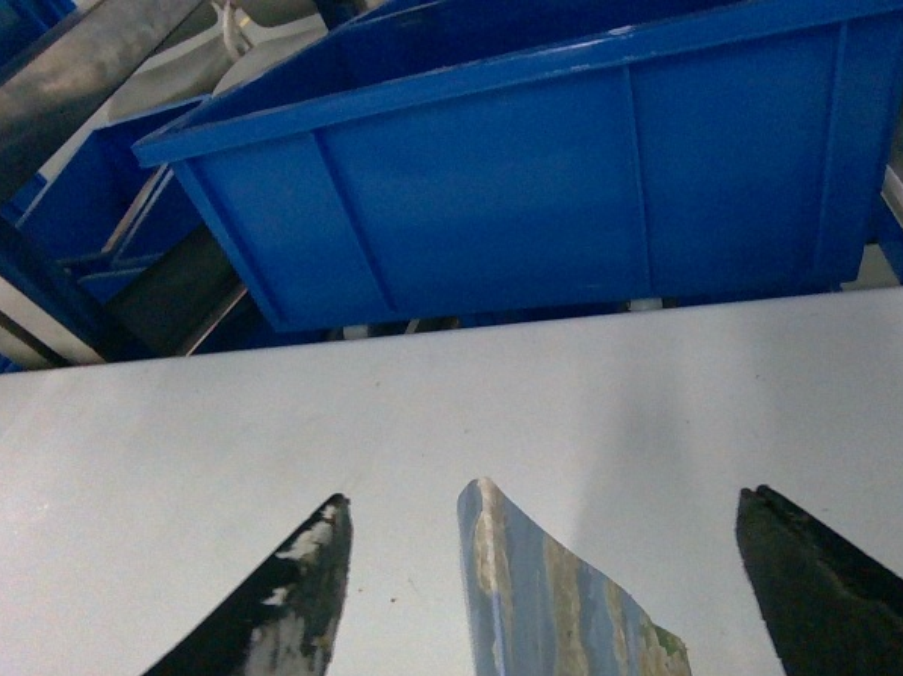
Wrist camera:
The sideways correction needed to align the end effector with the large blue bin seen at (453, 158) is 33 mm left.
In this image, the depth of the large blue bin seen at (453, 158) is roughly 366 mm.
